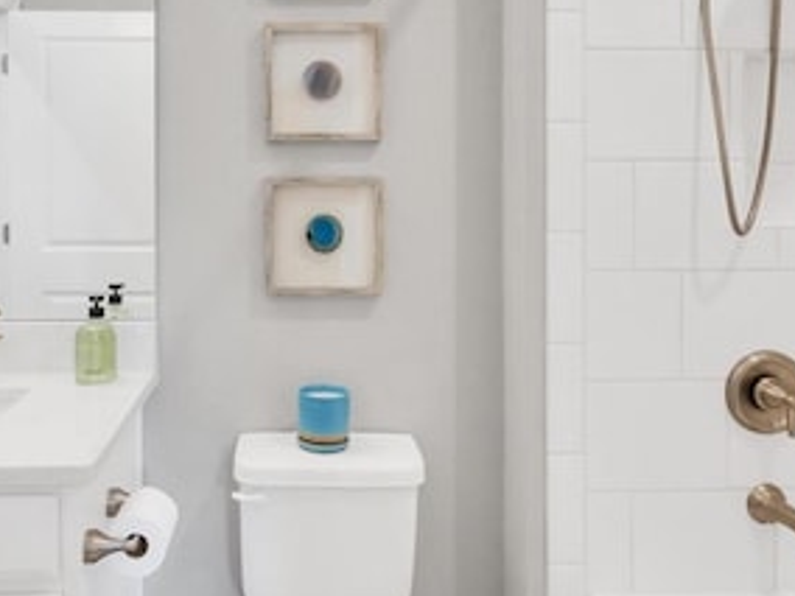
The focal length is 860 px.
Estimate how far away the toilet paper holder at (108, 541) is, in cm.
128.9
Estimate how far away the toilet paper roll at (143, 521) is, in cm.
137.7
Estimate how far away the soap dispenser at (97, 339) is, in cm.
167.8
